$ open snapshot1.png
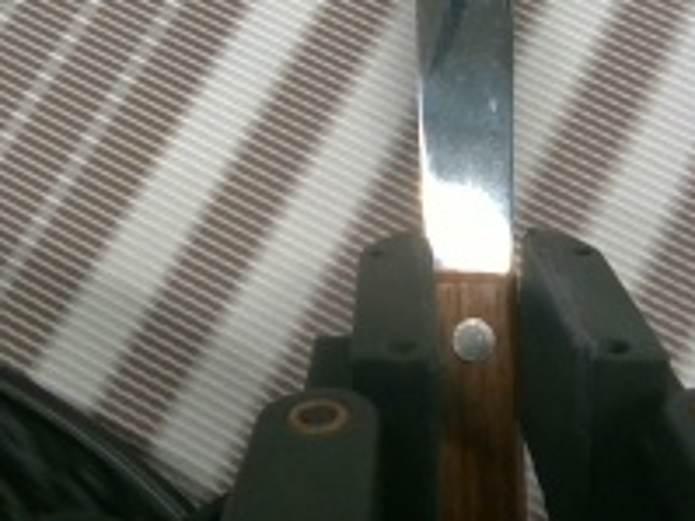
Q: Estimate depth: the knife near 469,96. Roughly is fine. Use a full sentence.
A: The camera sees the knife near 469,96 at a depth of 10 cm.
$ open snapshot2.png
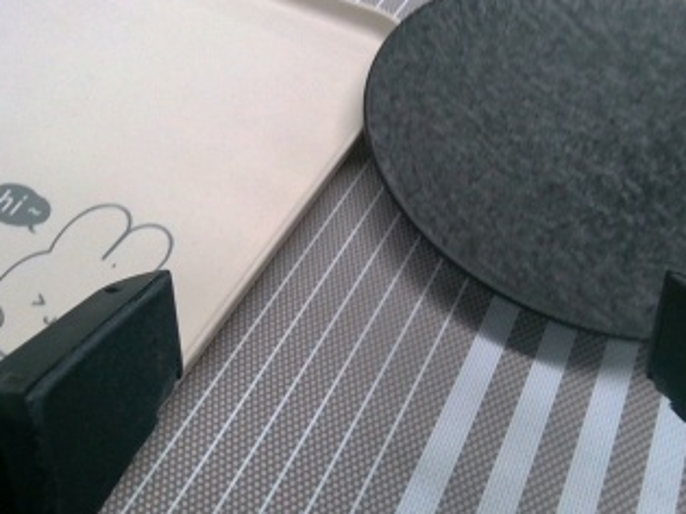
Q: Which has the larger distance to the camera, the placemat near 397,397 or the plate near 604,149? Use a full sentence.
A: Between the placemat near 397,397 and the plate near 604,149, the one lying at greater depth is the plate.
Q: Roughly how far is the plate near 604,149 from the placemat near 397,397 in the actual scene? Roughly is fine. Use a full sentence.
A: The real-world distance between the plate near 604,149 and the placemat near 397,397 is approximately 15 cm.
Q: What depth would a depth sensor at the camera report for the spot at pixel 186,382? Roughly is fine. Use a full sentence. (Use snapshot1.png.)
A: The camera is separated from the spot at pixel 186,382 by 12 cm.
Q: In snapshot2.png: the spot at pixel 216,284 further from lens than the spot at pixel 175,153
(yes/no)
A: No.
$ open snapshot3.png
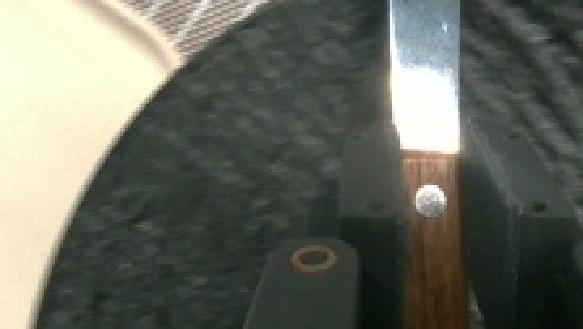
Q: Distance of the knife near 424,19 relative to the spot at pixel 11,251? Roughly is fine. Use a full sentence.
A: The spot at pixel 11,251 and the knife near 424,19 are 14 cm apart.
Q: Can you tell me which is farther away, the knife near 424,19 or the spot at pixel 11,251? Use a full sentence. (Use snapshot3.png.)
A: Between the knife near 424,19 and the spot at pixel 11,251, the more distant from the lens is the spot at pixel 11,251.
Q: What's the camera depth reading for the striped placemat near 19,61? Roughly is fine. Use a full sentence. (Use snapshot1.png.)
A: The distance between the lens and the striped placemat near 19,61 is 13 cm.
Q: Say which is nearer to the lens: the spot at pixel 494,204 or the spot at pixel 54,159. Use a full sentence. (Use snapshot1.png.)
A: Checking the spot at pixel 494,204 against the spot at pixel 54,159, the one with less depth is the spot at pixel 494,204.
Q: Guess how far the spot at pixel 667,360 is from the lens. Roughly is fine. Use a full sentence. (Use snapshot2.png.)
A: Along the camera's viewing axis, the spot at pixel 667,360 is 8 cm out.
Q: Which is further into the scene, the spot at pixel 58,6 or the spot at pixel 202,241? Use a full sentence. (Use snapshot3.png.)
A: Measured from the camera, the farther of the spot at pixel 58,6 and the spot at pixel 202,241 is the spot at pixel 58,6.
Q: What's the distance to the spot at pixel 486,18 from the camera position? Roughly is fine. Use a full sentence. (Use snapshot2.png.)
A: The z-distance from the camera to the spot at pixel 486,18 is 24 cm.
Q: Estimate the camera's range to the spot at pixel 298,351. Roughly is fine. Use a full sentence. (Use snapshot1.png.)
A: The picture puts the spot at pixel 298,351 at a depth of 12 cm.
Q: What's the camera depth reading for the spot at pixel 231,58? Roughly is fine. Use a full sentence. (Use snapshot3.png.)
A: The spot at pixel 231,58 has a depth from the camera of 14 cm.
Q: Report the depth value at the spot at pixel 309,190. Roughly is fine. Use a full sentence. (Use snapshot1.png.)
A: The spot at pixel 309,190 appears at a camera distance of 12 cm.
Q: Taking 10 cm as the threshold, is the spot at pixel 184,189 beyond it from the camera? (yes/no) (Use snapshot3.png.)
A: Yes.
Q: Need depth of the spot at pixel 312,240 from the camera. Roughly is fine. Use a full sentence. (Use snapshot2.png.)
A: From where the picture was taken, the spot at pixel 312,240 is about 20 cm away.
